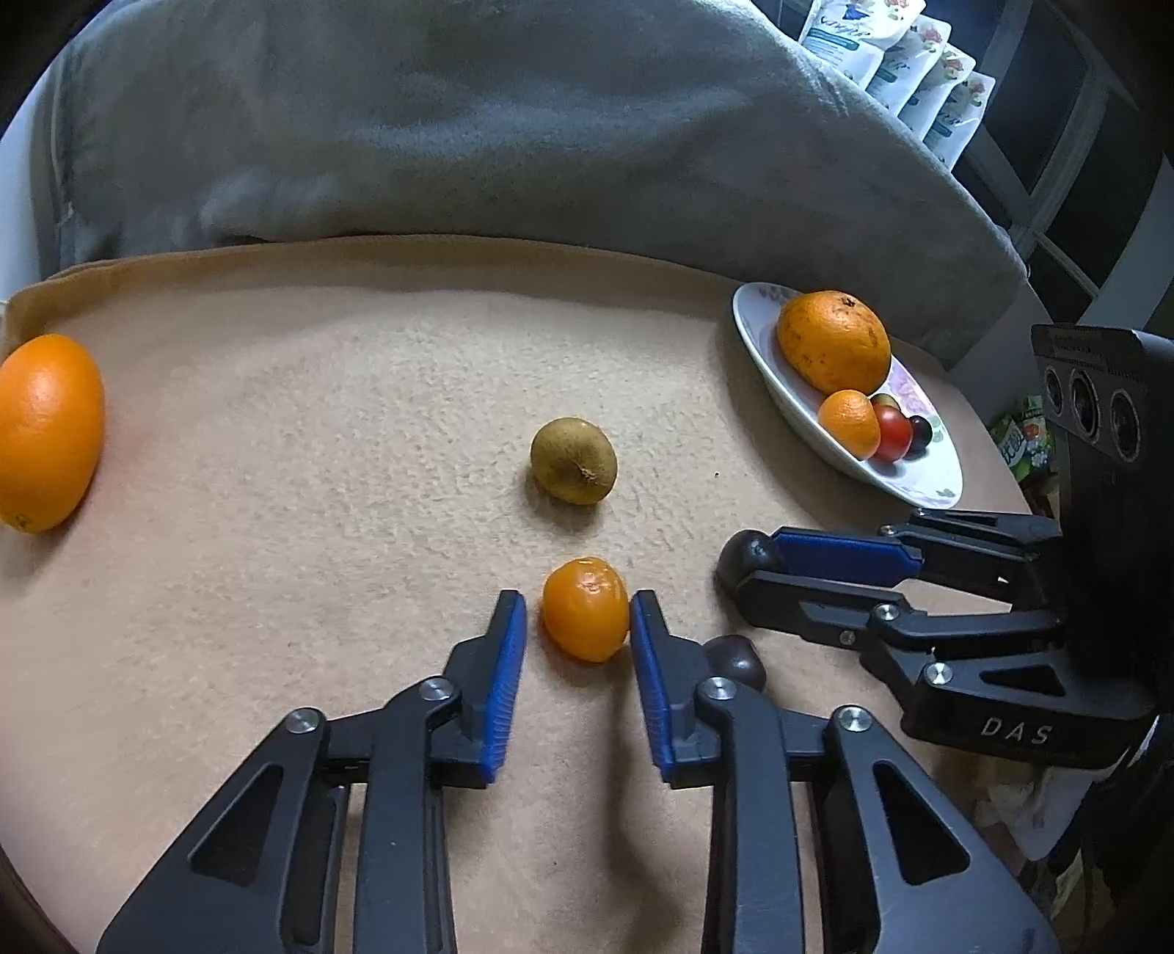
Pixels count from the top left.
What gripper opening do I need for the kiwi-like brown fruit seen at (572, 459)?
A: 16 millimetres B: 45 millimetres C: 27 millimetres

C

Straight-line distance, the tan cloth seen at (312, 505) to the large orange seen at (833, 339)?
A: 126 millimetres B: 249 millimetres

B

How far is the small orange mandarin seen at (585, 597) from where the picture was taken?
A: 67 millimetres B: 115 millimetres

B

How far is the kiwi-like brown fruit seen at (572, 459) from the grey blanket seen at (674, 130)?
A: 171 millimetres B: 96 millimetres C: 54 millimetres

A

